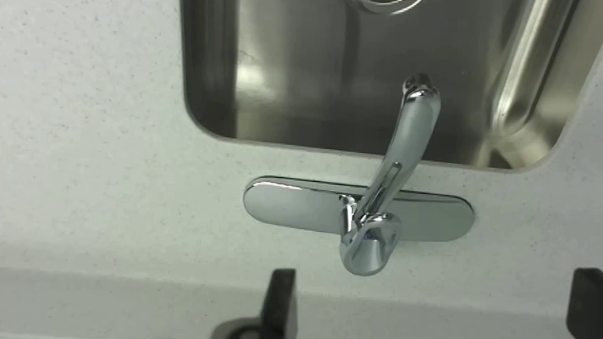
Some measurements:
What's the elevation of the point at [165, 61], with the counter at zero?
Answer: 0.0 cm.
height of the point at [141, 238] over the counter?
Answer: 0.0 cm.
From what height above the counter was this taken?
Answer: 46.4 cm.
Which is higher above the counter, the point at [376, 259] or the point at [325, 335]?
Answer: The point at [376, 259].
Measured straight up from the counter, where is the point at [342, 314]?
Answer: 3.2 cm.
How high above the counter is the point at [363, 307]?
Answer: 1.6 cm.
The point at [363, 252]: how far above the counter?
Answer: 9.2 cm.
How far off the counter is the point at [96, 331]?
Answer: 9.0 cm.
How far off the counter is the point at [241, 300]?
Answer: 2.4 cm.
